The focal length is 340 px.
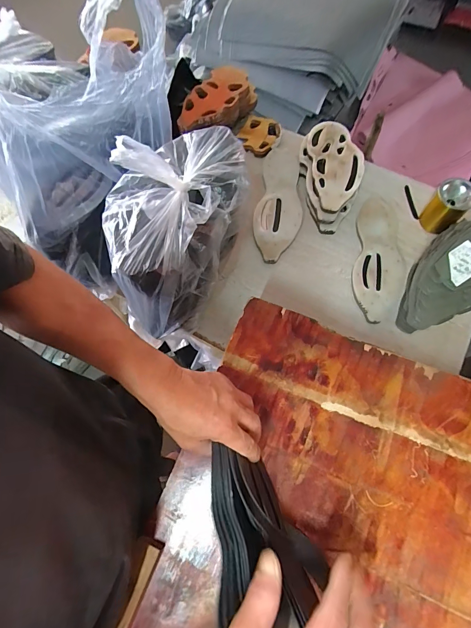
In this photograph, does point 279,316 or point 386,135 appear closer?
point 279,316

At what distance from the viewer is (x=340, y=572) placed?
280mm

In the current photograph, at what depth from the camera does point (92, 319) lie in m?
0.346

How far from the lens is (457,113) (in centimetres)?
140.5

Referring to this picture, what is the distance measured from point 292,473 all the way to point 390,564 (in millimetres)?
155

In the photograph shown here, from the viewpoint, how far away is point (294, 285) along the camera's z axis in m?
0.693

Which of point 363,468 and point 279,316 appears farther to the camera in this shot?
point 279,316

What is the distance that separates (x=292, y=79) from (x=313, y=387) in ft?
3.590

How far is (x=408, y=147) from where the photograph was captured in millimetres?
1401

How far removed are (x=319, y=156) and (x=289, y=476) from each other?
0.624m

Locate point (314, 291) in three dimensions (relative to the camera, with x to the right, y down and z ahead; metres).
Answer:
(0.162, -0.045, 0.689)

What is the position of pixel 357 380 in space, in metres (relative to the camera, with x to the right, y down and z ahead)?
(0.180, 0.099, 0.496)

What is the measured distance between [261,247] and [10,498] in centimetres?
57.8

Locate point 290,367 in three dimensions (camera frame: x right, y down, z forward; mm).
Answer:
(83, 80, 506)

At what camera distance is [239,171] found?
476 mm

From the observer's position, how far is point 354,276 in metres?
0.673

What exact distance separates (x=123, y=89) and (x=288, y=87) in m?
0.939

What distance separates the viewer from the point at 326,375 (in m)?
0.500

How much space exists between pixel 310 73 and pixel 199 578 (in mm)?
1343

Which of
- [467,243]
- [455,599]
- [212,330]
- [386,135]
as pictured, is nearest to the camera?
[455,599]

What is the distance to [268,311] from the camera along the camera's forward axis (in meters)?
0.538

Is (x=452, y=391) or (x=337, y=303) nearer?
(x=452, y=391)

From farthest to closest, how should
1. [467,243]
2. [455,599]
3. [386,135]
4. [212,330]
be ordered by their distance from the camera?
[386,135] → [212,330] → [467,243] → [455,599]
